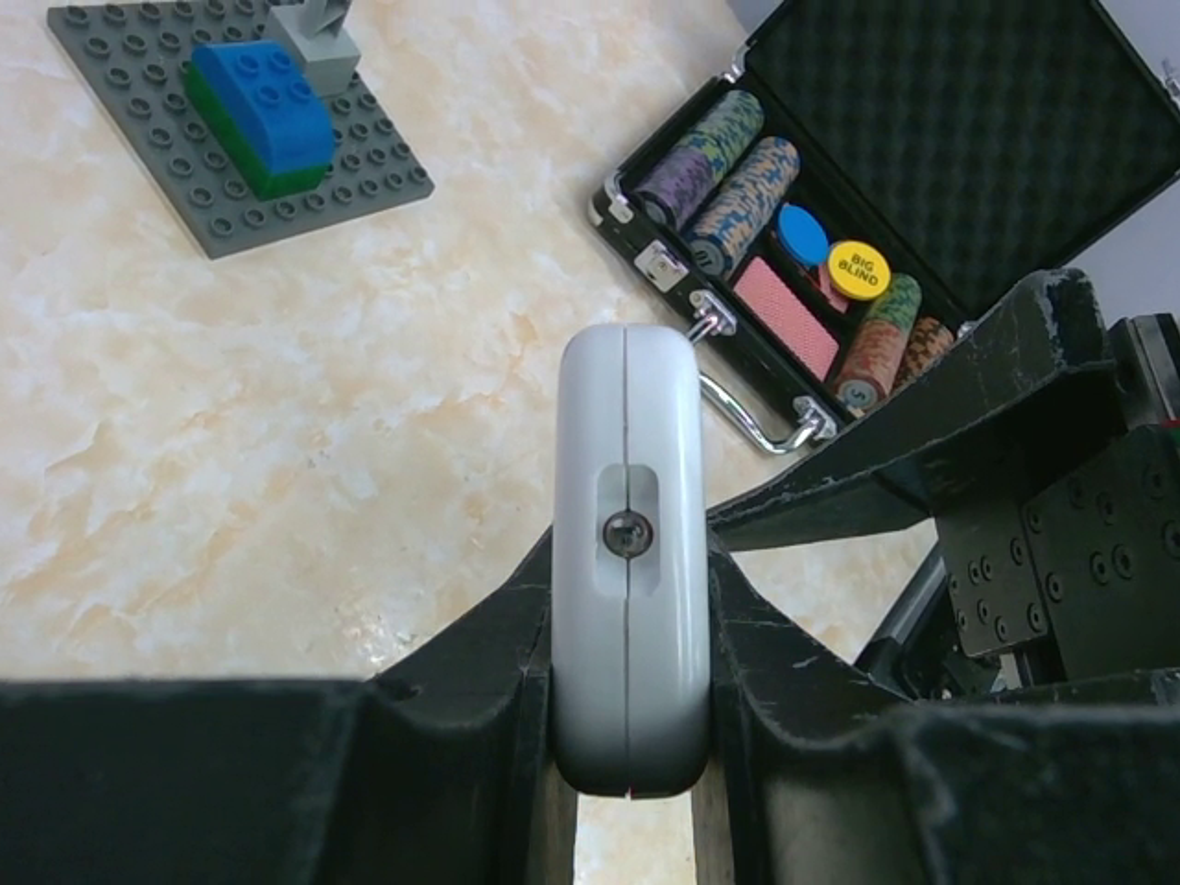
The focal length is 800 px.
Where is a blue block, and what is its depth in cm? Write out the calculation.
Pixel: (253, 74)
Endpoints: (236, 124), (303, 78)
Size in the image = √((303 - 236)² + (124 - 78)²) = 81 px
Actual size ≈ 3.6 cm
Distance = focal length · actual size / size in the image = 800 · 3.6 / 81 = 35.6 cm
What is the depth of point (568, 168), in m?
0.51
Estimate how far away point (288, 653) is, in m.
0.31
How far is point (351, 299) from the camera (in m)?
0.39
